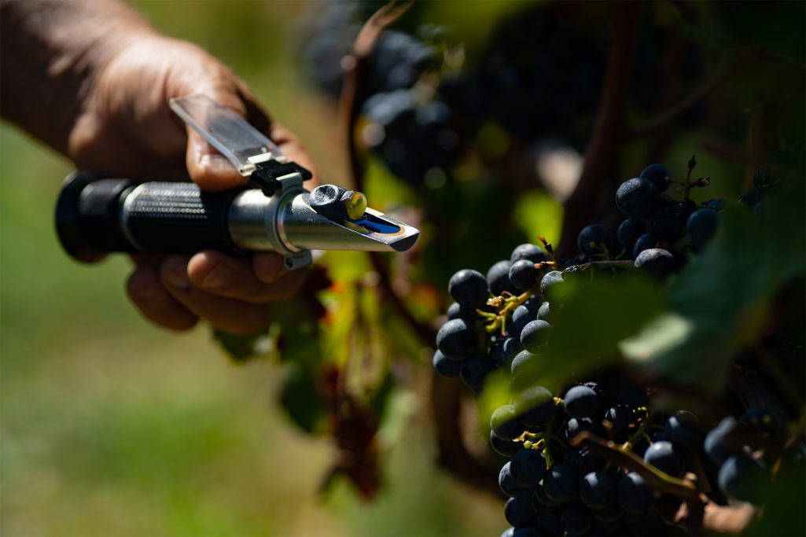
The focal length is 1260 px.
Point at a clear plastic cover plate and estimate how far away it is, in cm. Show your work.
Position in the image: (226, 132)
Edge pixels: (174, 97), (284, 161)
Span in pixels = √((284 - 174)² + (161 - 97)²) = 127 px
Physical span ≈ 5.7 cm
Distance = focal length · physical span / span in pixels = 1260 · 5.7 / 127 = 56.6 cm
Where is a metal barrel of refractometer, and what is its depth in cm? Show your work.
Position in the image: (200, 220)
Edge pixels: (58, 211), (416, 234)
Span in pixels = √((416 - 58)² + (234 - 211)²) = 359 px
Physical span ≈ 16.4 cm
Distance = focal length · physical span / span in pixels = 1260 · 16.4 / 359 = 57.6 cm
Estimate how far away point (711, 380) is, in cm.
35.3
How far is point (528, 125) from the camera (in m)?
0.790
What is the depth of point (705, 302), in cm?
35.5
